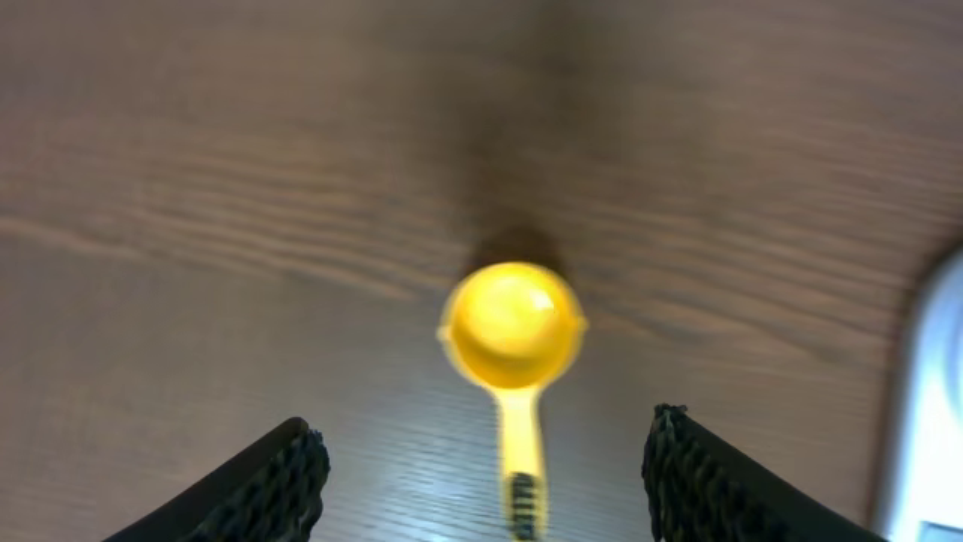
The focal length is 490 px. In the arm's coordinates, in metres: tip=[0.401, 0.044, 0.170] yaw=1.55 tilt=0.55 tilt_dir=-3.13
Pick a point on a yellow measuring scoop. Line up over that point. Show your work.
Yellow measuring scoop: at (513, 322)
Where the gripper would land: (488, 365)
Error right in the image: about 0.014 m
Error up in the image: about 0.022 m
Image right, in the arm's axes = (cos(yaw), sin(yaw)) = (cos(1.55), sin(1.55)) = (0.021, 1.000)
Image up, in the arm's axes = (-sin(yaw), cos(yaw)) = (-1.000, 0.021)
Move = error right * image right + error up * image up = 0.014 * (0.021, 1.000) + 0.022 * (-1.000, 0.021) = (-0.022, 0.014) m
Target = tip + move = (0.401, 0.044) + (-0.022, 0.014) = (0.379, 0.058) m
Length of the move = sqrt((-0.022)^2 + 0.014^2) = 0.026 m
Lined up already (within 0.02 m)? 0.026 >= 0.02, so no
